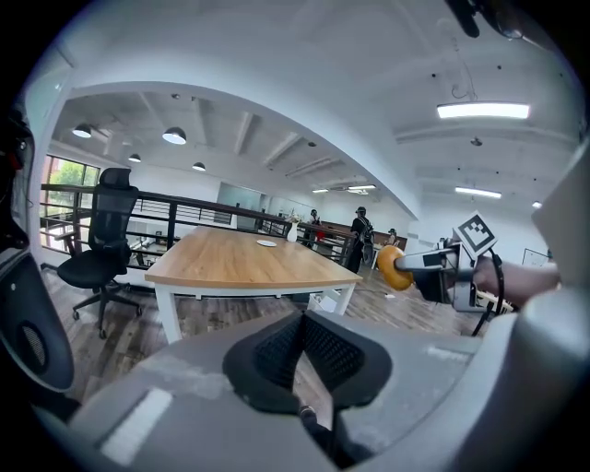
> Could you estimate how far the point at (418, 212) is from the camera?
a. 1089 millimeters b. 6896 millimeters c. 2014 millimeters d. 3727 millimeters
d.
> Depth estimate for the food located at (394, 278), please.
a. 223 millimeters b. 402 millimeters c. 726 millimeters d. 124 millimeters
a.
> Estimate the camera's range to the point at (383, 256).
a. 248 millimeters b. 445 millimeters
a.
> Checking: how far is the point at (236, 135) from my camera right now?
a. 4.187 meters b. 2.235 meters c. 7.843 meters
a.
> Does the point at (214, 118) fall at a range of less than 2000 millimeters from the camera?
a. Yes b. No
b.
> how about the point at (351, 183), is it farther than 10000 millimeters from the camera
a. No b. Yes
a.
